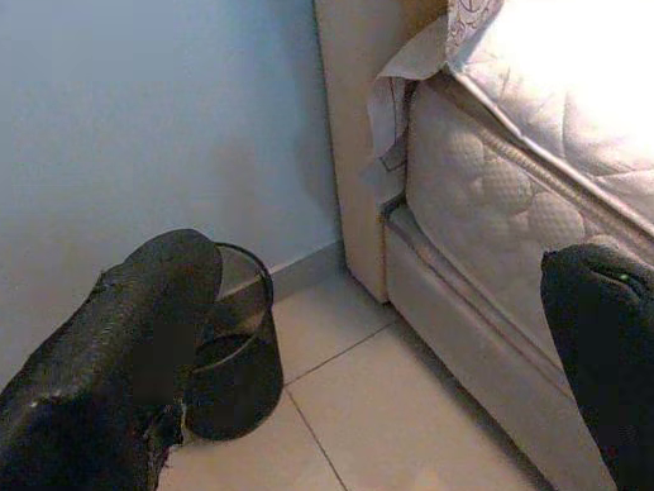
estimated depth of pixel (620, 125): 497 millimetres.
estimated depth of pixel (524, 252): 613 millimetres.
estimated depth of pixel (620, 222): 495 millimetres.
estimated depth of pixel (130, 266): 84 millimetres.
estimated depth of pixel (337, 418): 949 millimetres.
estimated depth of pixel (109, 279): 80 millimetres.
